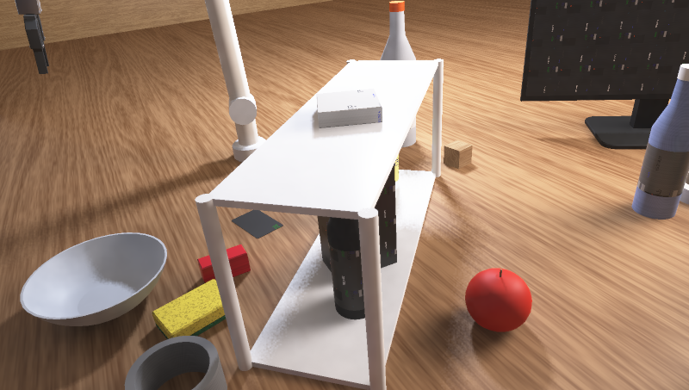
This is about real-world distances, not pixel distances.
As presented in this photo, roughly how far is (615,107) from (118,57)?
2073 mm

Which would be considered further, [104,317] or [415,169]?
[415,169]

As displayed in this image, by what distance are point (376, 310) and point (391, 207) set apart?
219mm

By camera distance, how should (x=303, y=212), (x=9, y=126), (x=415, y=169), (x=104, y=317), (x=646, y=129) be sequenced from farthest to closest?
(x=9, y=126) → (x=646, y=129) → (x=415, y=169) → (x=104, y=317) → (x=303, y=212)

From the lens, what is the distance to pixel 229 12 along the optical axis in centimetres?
91.7

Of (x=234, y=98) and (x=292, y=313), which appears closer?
(x=292, y=313)

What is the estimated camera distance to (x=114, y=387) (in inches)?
20.97

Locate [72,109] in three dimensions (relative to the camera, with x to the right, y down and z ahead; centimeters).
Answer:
(-87.8, -27.5, 151.0)

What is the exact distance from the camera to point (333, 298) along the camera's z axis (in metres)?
0.626

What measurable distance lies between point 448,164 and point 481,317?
468mm

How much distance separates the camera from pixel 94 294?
674mm

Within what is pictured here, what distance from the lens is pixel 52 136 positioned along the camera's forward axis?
4.259 ft

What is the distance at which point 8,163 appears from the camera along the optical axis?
3.773 feet

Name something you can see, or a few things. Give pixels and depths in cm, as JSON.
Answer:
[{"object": "sponge", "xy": [191, 312], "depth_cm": 59.6}, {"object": "block", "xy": [457, 154], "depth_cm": 93.1}, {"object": "bowl", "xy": [95, 280], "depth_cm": 69.9}, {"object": "bottle", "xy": [670, 149], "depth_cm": 68.9}]

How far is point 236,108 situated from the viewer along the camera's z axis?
3.236ft

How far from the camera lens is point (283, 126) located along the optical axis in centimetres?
58.8

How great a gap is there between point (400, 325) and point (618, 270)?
1.030 ft

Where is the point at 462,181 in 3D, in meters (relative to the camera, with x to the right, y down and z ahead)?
(0.223, -0.026, 0.898)
